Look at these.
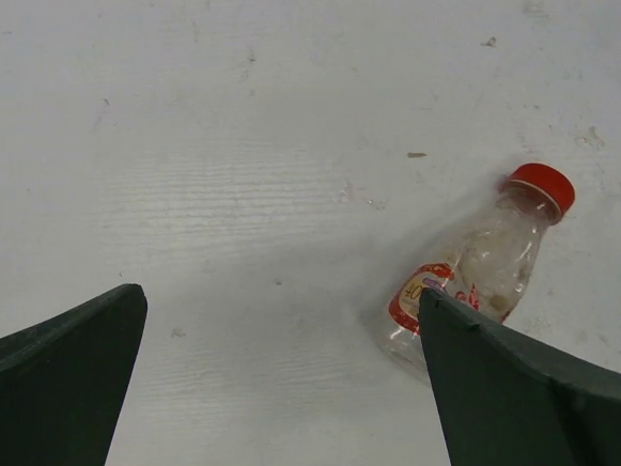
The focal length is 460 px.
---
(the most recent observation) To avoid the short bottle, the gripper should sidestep left.
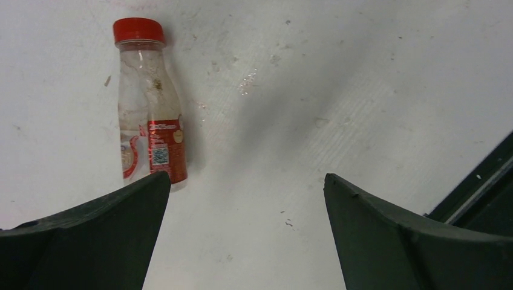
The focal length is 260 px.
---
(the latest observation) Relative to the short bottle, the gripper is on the right.
